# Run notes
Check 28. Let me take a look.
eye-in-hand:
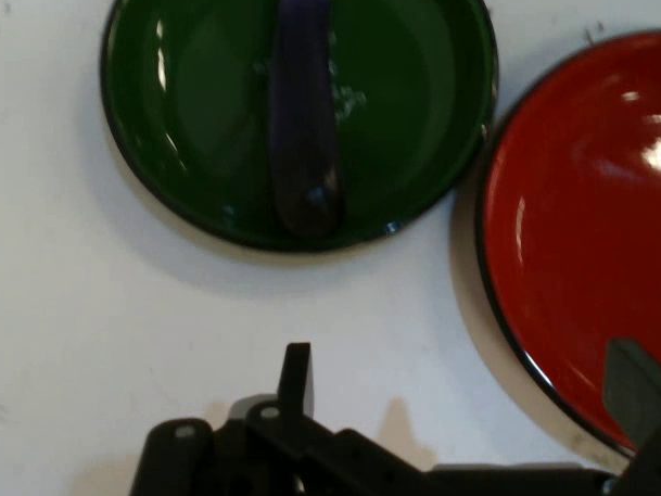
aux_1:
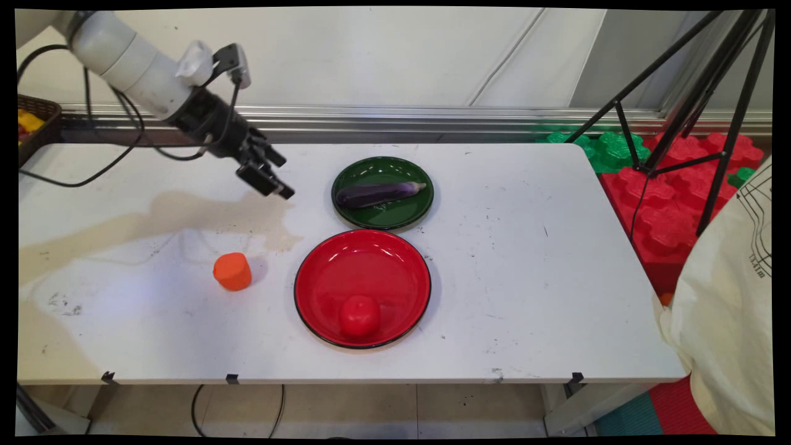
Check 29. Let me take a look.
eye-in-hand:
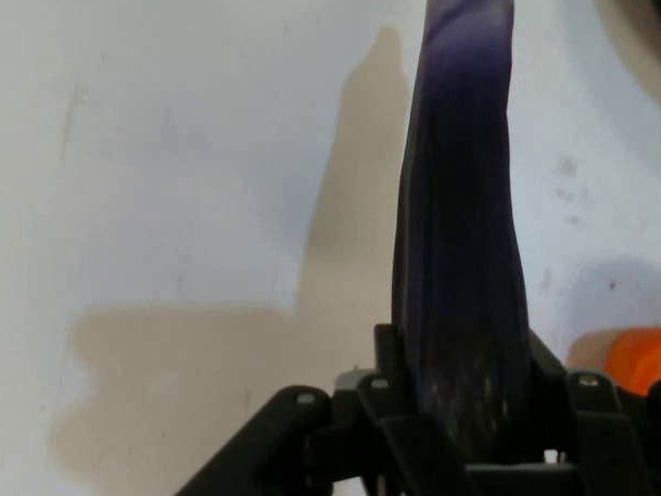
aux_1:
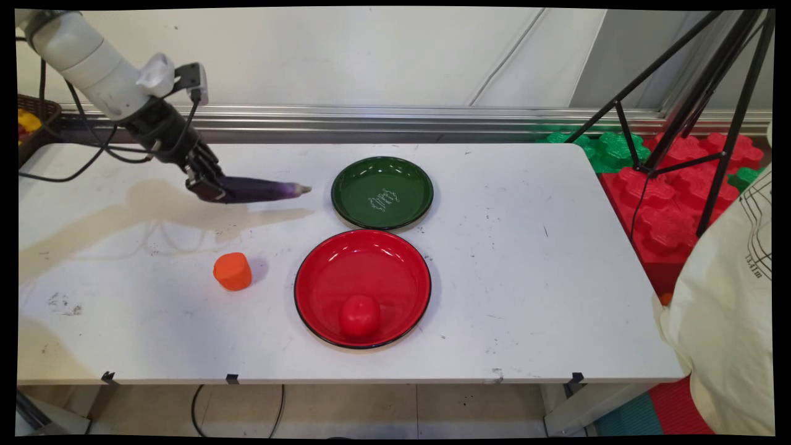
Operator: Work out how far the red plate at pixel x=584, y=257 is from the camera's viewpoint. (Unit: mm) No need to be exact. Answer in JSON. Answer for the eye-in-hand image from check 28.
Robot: {"result_mm": 370}
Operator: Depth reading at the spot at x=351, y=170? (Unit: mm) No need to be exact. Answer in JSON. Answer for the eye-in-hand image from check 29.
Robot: {"result_mm": 317}
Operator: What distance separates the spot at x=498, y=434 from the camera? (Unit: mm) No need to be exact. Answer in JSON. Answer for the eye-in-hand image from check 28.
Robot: {"result_mm": 348}
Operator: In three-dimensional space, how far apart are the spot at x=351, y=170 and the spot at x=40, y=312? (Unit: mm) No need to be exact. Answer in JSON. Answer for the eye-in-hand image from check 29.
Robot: {"result_mm": 162}
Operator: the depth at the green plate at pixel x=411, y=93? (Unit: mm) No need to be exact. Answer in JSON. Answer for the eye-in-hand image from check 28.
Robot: {"result_mm": 395}
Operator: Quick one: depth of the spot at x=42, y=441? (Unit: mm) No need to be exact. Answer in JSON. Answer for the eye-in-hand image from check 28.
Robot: {"result_mm": 345}
